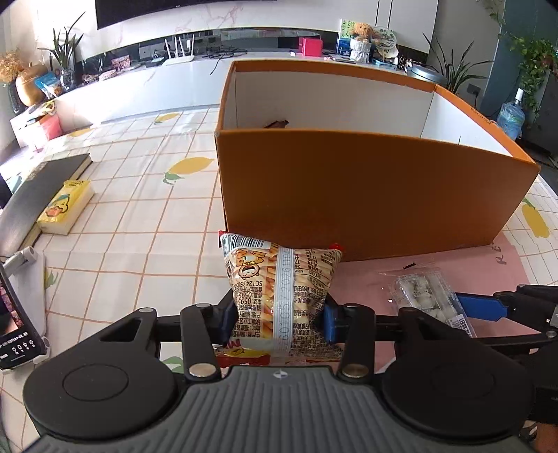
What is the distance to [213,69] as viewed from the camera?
1277 mm

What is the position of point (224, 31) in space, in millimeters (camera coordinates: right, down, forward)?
(-363, -1325, 1301)

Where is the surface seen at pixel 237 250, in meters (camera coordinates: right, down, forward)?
(-0.022, 0.009, 0.135)

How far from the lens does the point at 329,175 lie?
0.470 ft

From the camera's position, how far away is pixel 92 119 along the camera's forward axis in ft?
4.41

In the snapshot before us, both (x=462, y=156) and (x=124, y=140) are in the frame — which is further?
(x=124, y=140)

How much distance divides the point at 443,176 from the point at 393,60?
181.2 cm

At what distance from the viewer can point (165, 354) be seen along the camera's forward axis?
0.15 meters

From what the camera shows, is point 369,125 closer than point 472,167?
No

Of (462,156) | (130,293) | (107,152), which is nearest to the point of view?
(462,156)

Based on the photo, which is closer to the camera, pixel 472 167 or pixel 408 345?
pixel 408 345

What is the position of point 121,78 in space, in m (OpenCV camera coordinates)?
(-0.993, -0.967, 1.196)

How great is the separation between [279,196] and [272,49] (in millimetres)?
1785

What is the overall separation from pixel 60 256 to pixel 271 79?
12.28 inches

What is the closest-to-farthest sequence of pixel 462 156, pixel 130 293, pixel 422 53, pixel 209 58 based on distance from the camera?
pixel 462 156, pixel 130 293, pixel 209 58, pixel 422 53

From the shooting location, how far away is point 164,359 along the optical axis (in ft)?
0.49

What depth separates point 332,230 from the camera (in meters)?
0.18

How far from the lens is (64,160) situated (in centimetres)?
29.6

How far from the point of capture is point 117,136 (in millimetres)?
363

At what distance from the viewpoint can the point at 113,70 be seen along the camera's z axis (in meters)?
1.23

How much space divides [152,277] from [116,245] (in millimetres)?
60

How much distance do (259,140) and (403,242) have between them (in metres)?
0.15

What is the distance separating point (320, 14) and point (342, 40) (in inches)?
9.39
